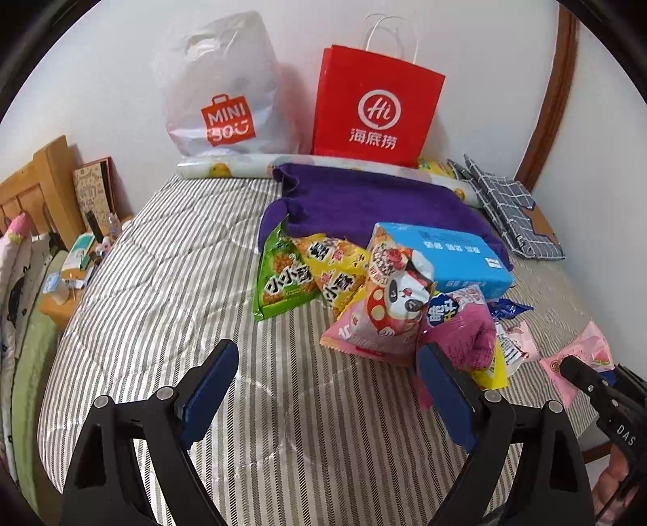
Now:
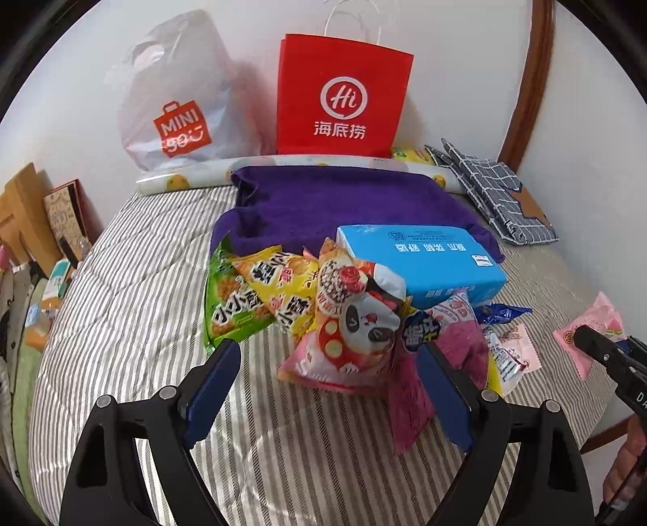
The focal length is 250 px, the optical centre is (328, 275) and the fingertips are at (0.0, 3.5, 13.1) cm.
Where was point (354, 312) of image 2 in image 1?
[394, 286]
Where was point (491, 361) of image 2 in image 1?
[497, 343]
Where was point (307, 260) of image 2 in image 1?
[354, 245]
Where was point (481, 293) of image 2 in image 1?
[491, 290]
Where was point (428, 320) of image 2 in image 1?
[449, 301]
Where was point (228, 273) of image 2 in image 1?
[283, 250]
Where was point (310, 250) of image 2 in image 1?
[350, 240]
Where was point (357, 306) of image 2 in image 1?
[397, 281]
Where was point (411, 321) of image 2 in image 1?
[434, 302]
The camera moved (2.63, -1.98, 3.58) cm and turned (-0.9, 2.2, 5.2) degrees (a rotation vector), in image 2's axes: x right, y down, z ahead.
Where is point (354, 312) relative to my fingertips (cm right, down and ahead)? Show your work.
Same point in image 1: (394, 286)
Lens distortion: small
Corrected for the turn = (394, 286) rotated by (0.9, -2.2, -5.2) degrees = (384, 276)
Disparity in y = 276 - 312 = -36 px
Pixels from centre = 276 - 275 = 1 px
Depth = (focal length * move down - pixels from centre * move ahead) / disparity = (250 * (-1.98) - 1 * 3.58) / (-36) = (-495 - 3.58) / (-36) = -498.58 / (-36) = 13.8 cm
Right of the camera = (x - centre x) * depth / focal length = (354 - 328) * 13.8 / 250 = 1.4 cm
Down from the camera = (y - centre y) * depth / focal length = (312 - 275) * 13.8 / 250 = 2.0 cm
From the fingertips = (right, down, depth) - fingertips = (1.4, 2.0, 13.8) - (0.0, 3.5, 13.1) = (1.4, -1.5, 0.7) cm
Between the fingers? maybe
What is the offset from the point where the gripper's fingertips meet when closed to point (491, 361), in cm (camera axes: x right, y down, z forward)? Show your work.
Same point in image 1: (497, 343)
Lens distortion: too large to triangulate
Estimated depth ~ 14.7 cm
Right of the camera ~ 12.0 cm
Down from the camera ~ 6.3 cm
From the fingertips = (right, down, depth) - fingertips = (12.0, 6.3, 14.7) - (0.0, 3.5, 13.1) = (12.0, 2.8, 1.6) cm
Between the fingers? no
